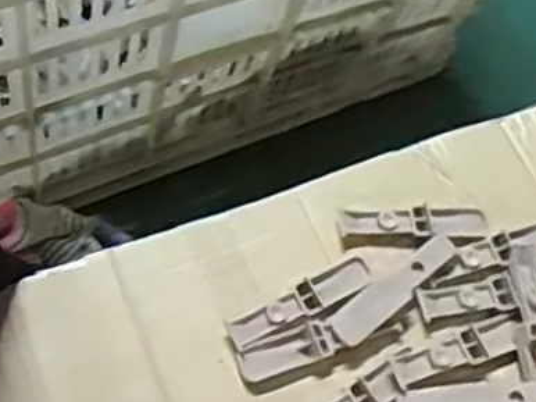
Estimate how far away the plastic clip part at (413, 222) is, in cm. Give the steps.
Endpoints: (338, 229), (487, 221)
Real size ~ 9.5 cm
Size in pixels = sqrt((487 - 338)**2 + (229 - 221)**2) = 149 px
Focal length ~ 820 px
Distance from the camera = focal length * real size / size in pixels = 820 * 9.5 / 149 = 52.3 cm
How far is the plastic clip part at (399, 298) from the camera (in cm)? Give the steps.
Endpoints: (335, 338), (454, 244)
Real size ~ 9.1 cm
Size in pixels = sqrt((454 - 335)**2 + (338 - 244)**2) = 152 px
Distance from the camera = focal length * real size / size in pixels = 820 * 9.1 / 152 = 49.1 cm
